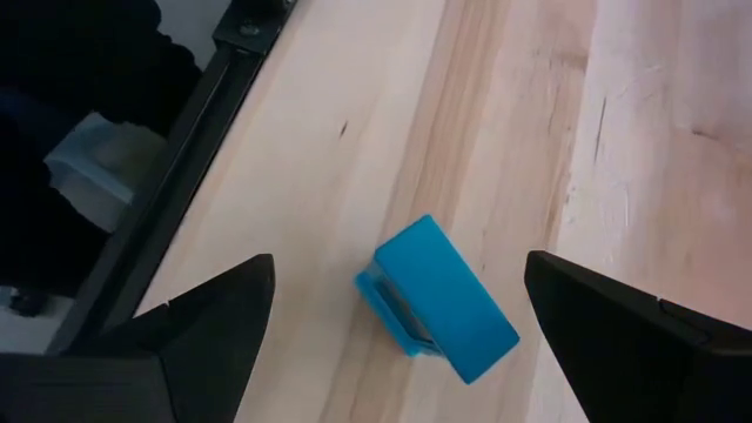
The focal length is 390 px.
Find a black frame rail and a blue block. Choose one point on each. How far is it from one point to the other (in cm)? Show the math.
Black frame rail: at (176, 201), depth ≈ 14.4 cm
Blue block: at (444, 299), depth ≈ 8.6 cm
Offset in the image plane ≈ 9.3 cm
Depth offset = 14.4 - 8.6 = 5.8 cm
Straight-line distance = sqrt(offset in the image plane^2 + depth offset^2) = sqrt(9.3^2 + 5.8^2) = 11.0 cm
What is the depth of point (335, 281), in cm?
14.4
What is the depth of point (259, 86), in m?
0.16
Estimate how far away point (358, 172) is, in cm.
15.6
